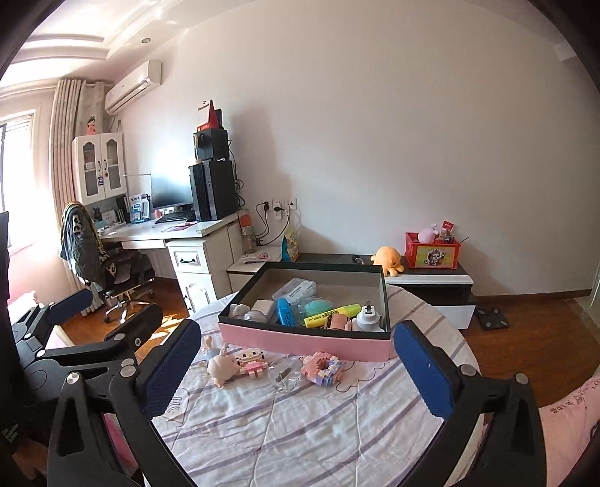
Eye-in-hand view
depth at pixel (462, 178) = 115 centimetres
depth at pixel (253, 249) = 159 centimetres
depth at pixel (363, 202) = 139 centimetres
depth at pixel (468, 113) = 97 centimetres
